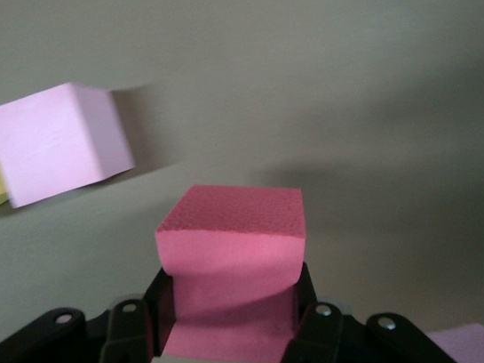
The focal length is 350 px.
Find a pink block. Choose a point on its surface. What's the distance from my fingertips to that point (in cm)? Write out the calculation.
Where the fingertips would meet: pixel (235, 289), depth ~ 16.4 cm
Pink block: pixel (57, 140), depth ~ 21.3 cm
Forward = object depth - fingertip depth = 21.3 - 16.4 = 4.9 cm
Right of the fingertips ~ -11.4 cm
Down from the fingertips ~ -7.4 cm
Straight-line distance = sqrt(forward**2 + right**2 + down**2) = sqrt(4.9**2 + (-11.4)**2 + (-7.4)**2) = 14.4 cm
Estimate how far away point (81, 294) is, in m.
0.282
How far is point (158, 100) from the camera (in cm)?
26.8
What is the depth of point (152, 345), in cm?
11.4
